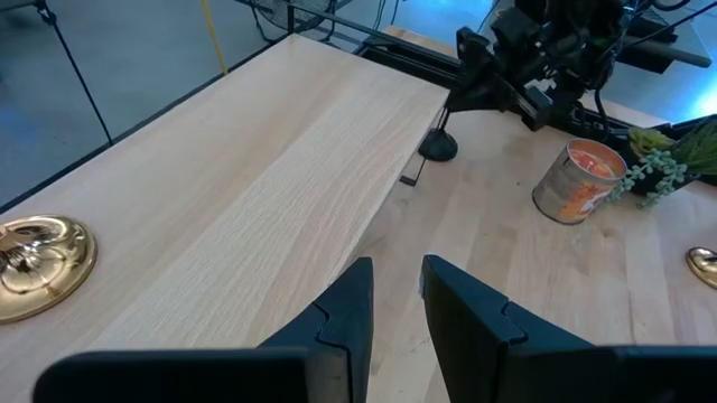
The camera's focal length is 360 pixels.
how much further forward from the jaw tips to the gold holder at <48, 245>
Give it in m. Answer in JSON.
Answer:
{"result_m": 0.082}
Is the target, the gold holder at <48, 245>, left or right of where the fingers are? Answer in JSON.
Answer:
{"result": "left"}
